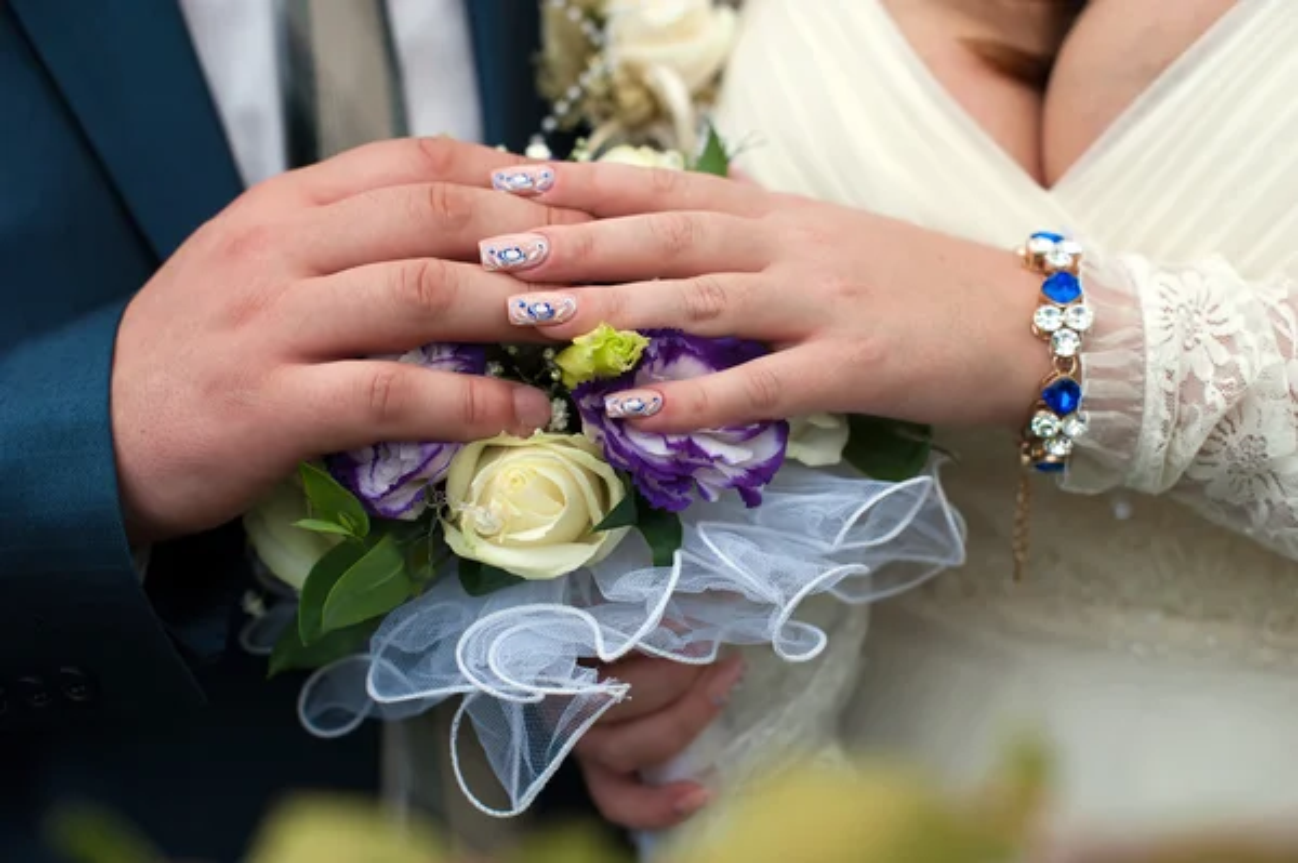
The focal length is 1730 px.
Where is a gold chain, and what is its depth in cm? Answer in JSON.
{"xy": [1022, 524], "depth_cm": 55.0}
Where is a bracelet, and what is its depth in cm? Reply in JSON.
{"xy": [1063, 379], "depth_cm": 48.8}
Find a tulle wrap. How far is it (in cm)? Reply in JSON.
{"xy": [634, 615], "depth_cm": 47.0}
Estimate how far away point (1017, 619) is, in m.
0.580
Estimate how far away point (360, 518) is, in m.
0.458
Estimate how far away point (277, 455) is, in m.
0.465
